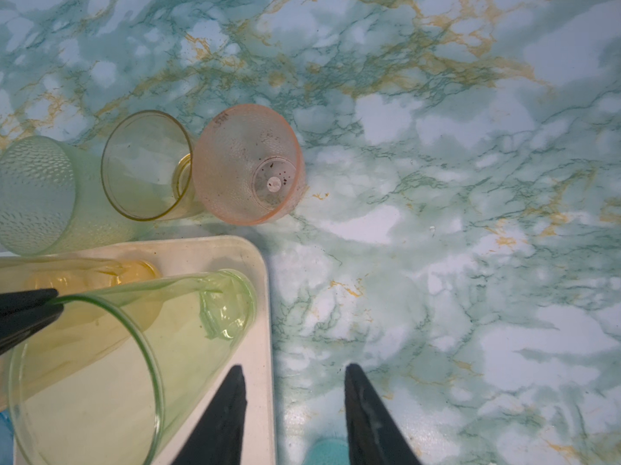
greater camera distance (the surface at (563, 318), the surface at (48, 75)): The surface at (48, 75).
camera range to the surface at (392, 357): 24.8 centimetres.
Euclidean distance the surface at (474, 156) to the surface at (48, 75): 43.7 centimetres.
straight-line distance the surface at (323, 346) to the surface at (613, 118): 27.7 centimetres.
camera depth of the surface at (613, 118): 23.6 centimetres.
viewer distance to the surface at (238, 73): 26.8 centimetres.
